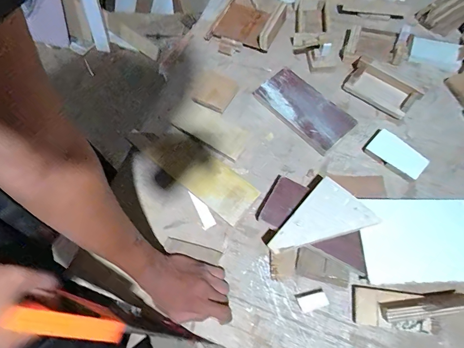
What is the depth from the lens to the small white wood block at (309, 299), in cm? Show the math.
Edges: (298, 304), (325, 294)
Actual span parallel to the image plane ≈ 4.5 cm
Span in pixels = √((325 − 298)² + (304 − 294)²) = 29 px
Focal length ≈ 310 px
Depth = focal length × actual span ÷ span in pixels = 310 × 4.5 ÷ 29 = 48.1 cm
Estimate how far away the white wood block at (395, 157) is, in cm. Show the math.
Edges: (370, 137), (422, 172)
Actual span parallel to the image plane ≈ 11.1 cm
Span in pixels = √((422 − 370)² + (172 − 137)²) = 63 px
Depth = focal length × actual span ÷ span in pixels = 310 × 11.1 ÷ 63 = 54.6 cm
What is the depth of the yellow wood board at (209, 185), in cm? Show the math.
Edges: (158, 138), (246, 210)
Actual span parallel to the image plane ≈ 21.5 cm
Span in pixels = √((246 − 158)² + (210 − 138)²) = 114 px
Depth = focal length × actual span ÷ span in pixels = 310 × 21.5 ÷ 114 = 58.5 cm
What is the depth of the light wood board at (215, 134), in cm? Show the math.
Edges: (177, 108), (245, 148)
Actual span parallel to the image plane ≈ 15.7 cm
Span in pixels = √((245 − 177)² + (148 − 108)²) = 79 px
Depth = focal length × actual span ÷ span in pixels = 310 × 15.7 ÷ 79 = 61.6 cm
